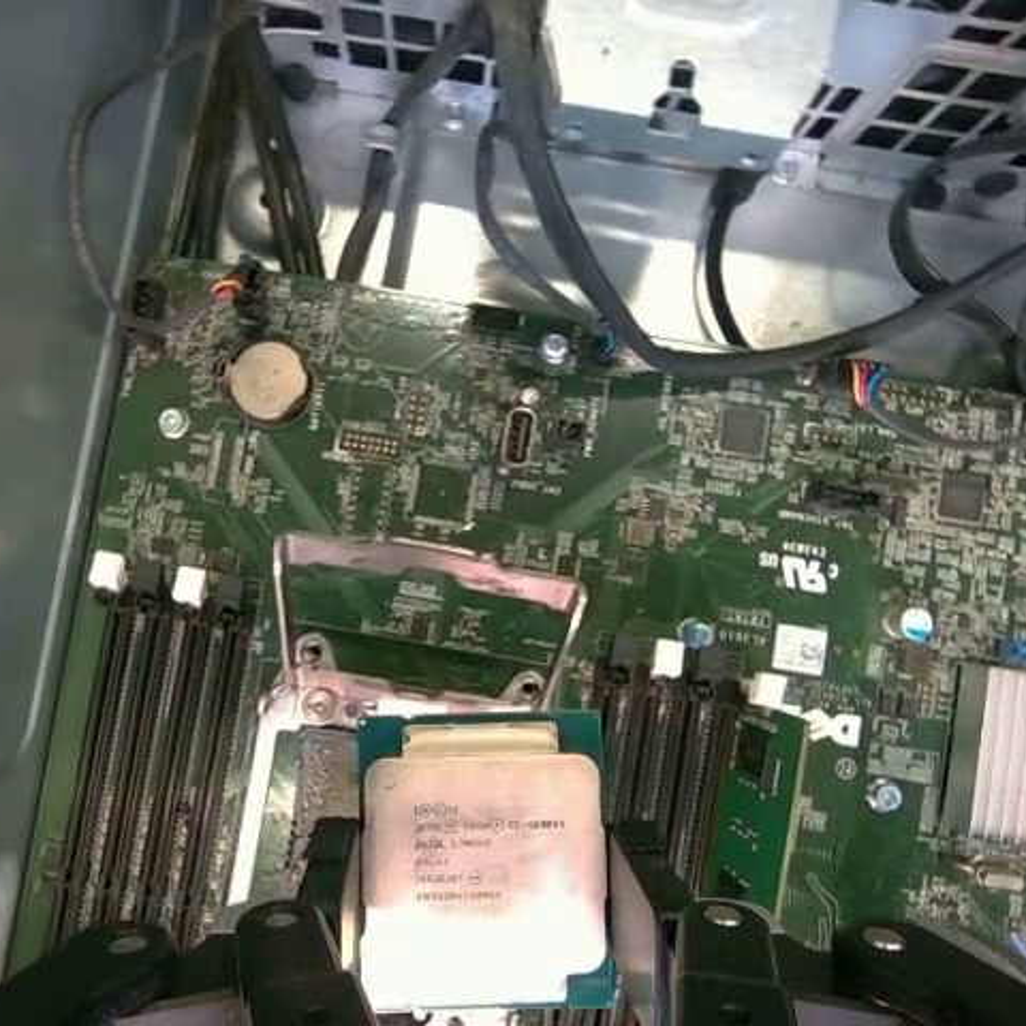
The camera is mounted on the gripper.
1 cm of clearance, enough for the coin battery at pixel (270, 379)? no
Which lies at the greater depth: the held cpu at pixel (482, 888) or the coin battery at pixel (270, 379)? the coin battery
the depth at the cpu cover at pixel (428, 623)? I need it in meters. 0.216 m
